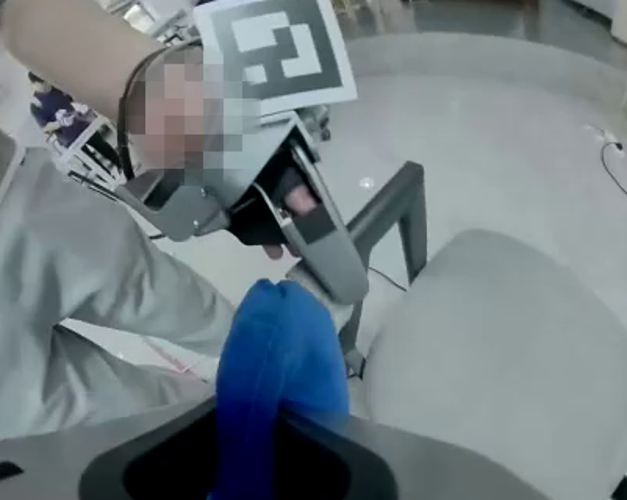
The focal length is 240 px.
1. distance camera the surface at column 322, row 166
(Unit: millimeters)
1248 millimeters.
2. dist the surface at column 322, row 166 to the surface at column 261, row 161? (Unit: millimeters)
1197 millimeters.
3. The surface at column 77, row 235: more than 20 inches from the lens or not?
No.
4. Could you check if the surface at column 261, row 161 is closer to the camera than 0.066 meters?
No.
